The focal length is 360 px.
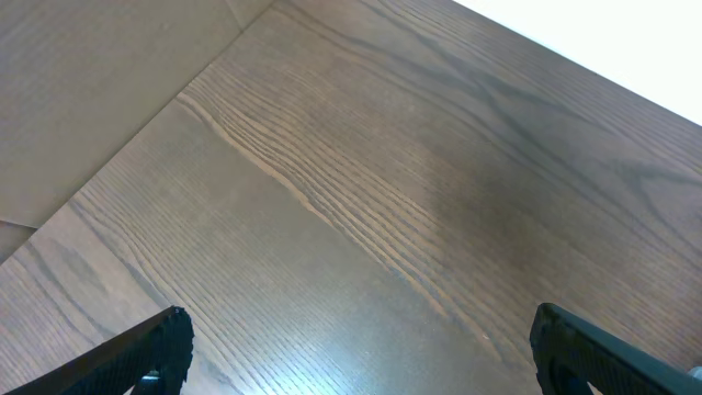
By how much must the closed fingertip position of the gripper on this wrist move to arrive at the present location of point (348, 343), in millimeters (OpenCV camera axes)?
(-5, 117, 272)

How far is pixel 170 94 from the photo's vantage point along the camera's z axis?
0.488 meters

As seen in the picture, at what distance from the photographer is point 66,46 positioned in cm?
36.4

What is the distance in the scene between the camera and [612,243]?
374 mm

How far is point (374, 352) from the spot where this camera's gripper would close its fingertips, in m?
0.295

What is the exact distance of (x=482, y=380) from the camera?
0.345 meters

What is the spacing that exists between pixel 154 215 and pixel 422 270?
1.082ft

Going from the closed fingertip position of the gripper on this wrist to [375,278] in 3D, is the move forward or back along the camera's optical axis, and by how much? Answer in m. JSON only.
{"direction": "forward", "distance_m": 0.291}

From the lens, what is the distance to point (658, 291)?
0.354 m

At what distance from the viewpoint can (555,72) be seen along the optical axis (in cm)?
44.5

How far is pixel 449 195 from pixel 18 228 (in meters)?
0.524

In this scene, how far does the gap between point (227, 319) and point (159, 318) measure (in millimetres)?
332

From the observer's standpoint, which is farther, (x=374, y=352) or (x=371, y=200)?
(x=371, y=200)

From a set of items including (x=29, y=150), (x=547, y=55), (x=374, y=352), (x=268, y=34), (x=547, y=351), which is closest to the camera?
(x=547, y=351)

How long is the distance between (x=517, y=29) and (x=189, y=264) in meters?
0.511

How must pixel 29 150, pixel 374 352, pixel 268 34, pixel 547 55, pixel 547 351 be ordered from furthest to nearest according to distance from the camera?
pixel 268 34
pixel 547 55
pixel 29 150
pixel 374 352
pixel 547 351

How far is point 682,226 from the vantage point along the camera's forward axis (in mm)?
372

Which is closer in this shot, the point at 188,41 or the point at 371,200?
the point at 371,200

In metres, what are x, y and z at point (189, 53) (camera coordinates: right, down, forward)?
(-0.221, -0.194, 0.475)

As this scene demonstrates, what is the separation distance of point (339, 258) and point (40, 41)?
0.369 meters

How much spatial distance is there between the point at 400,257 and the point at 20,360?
1.445 feet

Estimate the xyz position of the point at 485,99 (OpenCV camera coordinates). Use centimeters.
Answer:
(16.5, -12.4, 44.4)

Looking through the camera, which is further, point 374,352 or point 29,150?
point 29,150

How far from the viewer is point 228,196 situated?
0.435m

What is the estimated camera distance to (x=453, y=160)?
1.383 ft

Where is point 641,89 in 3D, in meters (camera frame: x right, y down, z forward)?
(0.346, -0.131, 0.424)

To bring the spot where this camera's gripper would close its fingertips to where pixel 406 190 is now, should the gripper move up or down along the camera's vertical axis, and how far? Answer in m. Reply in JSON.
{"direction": "up", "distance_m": 0.043}
